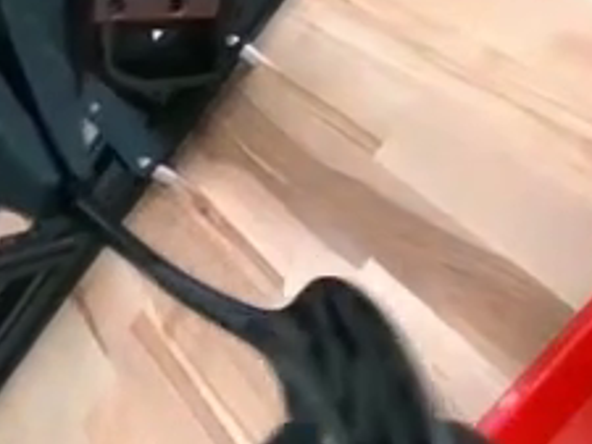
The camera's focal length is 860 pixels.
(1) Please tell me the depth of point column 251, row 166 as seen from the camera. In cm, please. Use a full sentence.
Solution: The range from the camera to point column 251, row 166 is 58.4 cm.
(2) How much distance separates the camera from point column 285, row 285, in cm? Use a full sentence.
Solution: Relative to the camera, point column 285, row 285 sits at a depth of 51.6 cm.
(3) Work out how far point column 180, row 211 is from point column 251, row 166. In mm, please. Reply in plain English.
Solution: Straight-line distance, point column 180, row 211 to point column 251, row 166: 66 mm.
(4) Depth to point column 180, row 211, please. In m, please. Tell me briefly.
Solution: Point column 180, row 211 sits 0.613 m from the camera.
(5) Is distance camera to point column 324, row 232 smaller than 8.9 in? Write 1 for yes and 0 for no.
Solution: 0
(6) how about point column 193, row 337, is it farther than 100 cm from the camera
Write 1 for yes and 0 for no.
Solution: 0
